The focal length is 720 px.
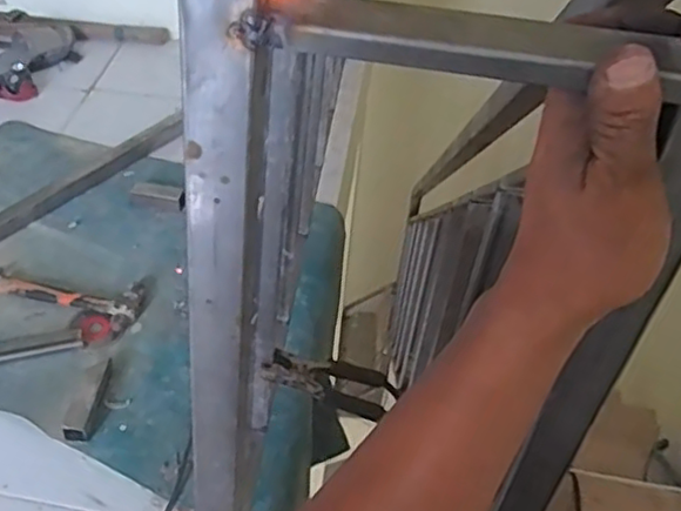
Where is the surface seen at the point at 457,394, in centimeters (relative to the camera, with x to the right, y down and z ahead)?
(5.0, 6.1, 32.5)

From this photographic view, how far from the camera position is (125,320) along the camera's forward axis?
1142 millimetres

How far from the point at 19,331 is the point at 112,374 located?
0.631ft

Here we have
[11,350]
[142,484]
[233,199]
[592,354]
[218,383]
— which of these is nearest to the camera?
[233,199]

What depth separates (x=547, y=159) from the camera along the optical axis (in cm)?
32.5

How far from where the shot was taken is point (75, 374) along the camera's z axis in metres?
1.058

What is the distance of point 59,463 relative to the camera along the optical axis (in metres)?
0.969

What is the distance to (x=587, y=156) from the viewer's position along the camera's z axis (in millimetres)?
305

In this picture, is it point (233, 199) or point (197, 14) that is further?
point (233, 199)

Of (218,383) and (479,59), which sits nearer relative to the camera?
(479,59)

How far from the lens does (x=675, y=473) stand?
5.316 ft

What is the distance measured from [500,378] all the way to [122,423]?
0.815 meters

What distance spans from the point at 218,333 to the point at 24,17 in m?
1.731

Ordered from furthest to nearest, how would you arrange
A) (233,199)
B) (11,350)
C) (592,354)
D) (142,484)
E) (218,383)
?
(11,350) → (142,484) → (218,383) → (592,354) → (233,199)

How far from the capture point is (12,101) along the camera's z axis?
5.346 ft

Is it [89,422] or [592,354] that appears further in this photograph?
[89,422]

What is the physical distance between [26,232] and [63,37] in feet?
2.428

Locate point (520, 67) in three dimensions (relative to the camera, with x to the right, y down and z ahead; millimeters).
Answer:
(71, -75, 301)

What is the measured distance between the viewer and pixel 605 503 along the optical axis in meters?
1.280

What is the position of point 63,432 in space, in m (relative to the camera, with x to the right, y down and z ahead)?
(-0.388, 0.250, 0.978)

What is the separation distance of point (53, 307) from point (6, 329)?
3.22 inches

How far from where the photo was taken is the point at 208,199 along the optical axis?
36.4 cm

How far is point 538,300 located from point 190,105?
0.574 ft
